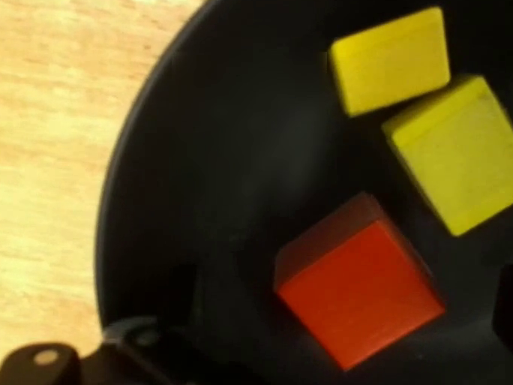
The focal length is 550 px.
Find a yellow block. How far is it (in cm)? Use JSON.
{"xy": [467, 160], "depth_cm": 14.6}
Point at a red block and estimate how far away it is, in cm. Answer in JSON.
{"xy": [361, 296], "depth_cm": 14.9}
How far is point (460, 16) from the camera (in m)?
0.143
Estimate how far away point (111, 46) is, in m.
0.170
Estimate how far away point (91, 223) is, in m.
0.192
